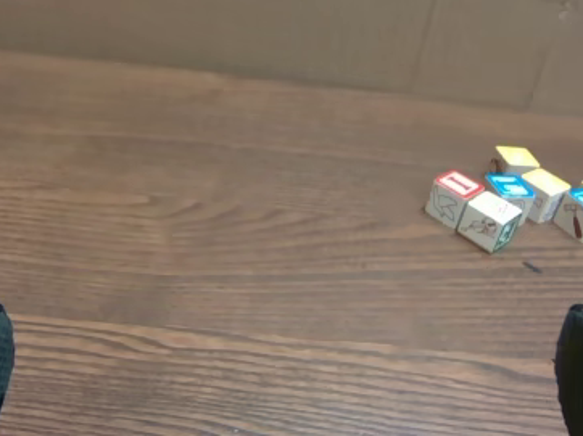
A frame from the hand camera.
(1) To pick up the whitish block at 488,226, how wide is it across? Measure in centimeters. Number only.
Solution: 3.8
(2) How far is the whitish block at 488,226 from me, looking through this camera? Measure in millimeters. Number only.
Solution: 377
